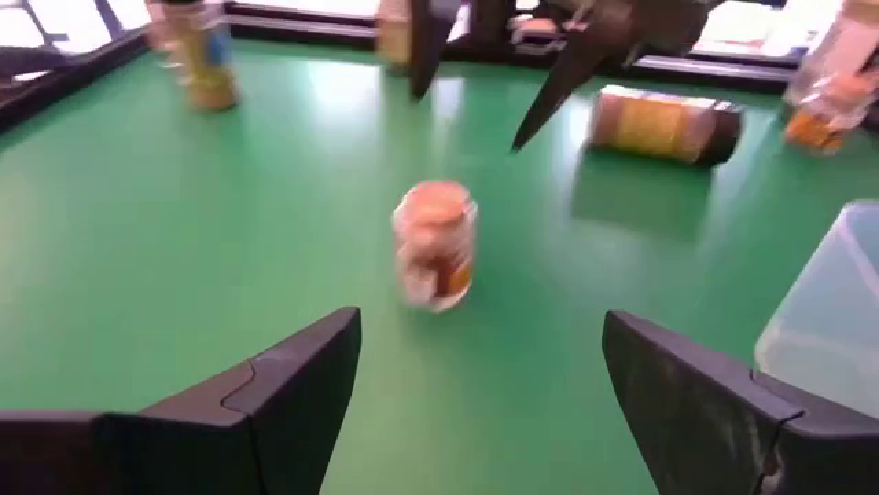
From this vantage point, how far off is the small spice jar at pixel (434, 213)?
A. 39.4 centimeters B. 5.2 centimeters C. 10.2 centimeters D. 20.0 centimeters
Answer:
D.
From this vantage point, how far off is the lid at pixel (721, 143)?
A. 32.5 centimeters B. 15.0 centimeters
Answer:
A.
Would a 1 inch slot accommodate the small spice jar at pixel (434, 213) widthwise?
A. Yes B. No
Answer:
B.
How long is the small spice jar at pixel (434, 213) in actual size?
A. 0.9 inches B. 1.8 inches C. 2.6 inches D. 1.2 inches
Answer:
C.
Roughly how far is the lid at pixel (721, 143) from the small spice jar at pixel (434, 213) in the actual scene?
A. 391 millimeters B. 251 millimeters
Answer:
B.
